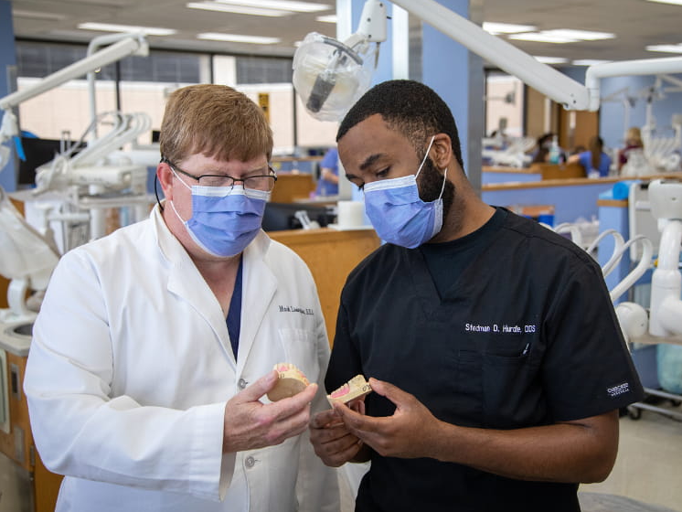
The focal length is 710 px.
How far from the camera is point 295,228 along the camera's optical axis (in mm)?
3624

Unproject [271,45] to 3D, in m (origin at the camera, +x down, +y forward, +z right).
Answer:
(-3.34, 11.26, -1.11)

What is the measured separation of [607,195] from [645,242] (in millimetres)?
2180

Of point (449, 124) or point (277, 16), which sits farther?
point (277, 16)

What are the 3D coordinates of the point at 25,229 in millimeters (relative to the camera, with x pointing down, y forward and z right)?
(-111, 3002, -1340)

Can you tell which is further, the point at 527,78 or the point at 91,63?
the point at 91,63

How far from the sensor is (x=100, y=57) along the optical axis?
117 inches

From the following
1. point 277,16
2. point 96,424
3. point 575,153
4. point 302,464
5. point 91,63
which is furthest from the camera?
point 575,153

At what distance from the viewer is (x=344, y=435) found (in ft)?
4.70

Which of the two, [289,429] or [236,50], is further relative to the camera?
[236,50]

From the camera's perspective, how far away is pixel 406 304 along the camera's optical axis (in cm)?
138

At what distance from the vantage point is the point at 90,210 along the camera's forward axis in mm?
3454

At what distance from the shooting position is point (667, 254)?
2415 mm

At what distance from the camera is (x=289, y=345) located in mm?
1482

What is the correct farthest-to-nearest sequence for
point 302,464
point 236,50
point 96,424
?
point 236,50 → point 302,464 → point 96,424

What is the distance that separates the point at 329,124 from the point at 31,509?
1168cm

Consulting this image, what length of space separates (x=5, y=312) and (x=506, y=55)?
8.47 ft

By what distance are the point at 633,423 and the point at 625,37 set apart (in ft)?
26.6

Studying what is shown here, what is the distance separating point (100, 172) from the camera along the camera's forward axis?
133 inches

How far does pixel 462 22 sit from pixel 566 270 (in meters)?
0.71

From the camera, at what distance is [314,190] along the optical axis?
348 inches

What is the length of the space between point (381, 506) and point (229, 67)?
12.4 metres

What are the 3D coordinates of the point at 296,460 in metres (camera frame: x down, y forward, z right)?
(0.44, 1.53, -0.10)
